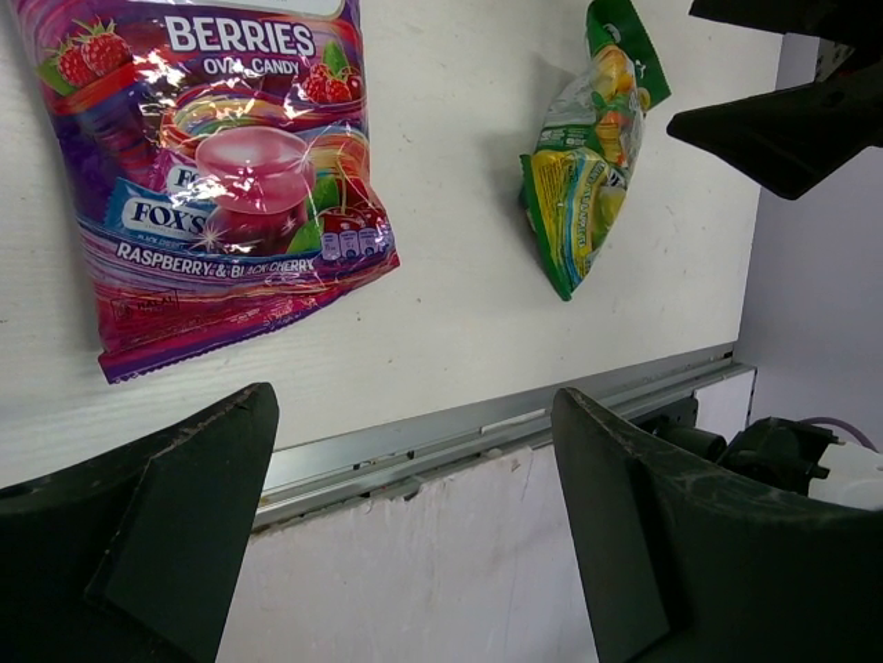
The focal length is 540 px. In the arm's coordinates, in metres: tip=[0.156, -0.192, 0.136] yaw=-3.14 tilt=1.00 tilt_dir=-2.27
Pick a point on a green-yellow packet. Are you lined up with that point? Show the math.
Green-yellow packet: at (577, 173)
Where the gripper would land, going straight down: (243, 344)
Error right in the picture ≈ 0.187 m
Error up in the picture ≈ 0.079 m
Picture right, in the arm's axes = (cos(yaw), sin(yaw)) = (cos(-3.14), sin(-3.14)) = (-1.000, -0.002)
Picture up, in the arm's axes = (-sin(yaw), cos(yaw)) = (0.002, -1.000)
Move = error right * picture right + error up * picture up = 0.187 * (-1.000, -0.002) + 0.079 * (0.002, -1.000) = (-0.187, -0.079) m
Target = tip + move = (0.156, -0.192) + (-0.187, -0.079) = (-0.031, -0.271) m
Distance to move = sqrt((-0.187)^2 + (-0.079)^2) = 0.203 m
Lined up (within 0.02 m)? 0.203 >= 0.02, so no
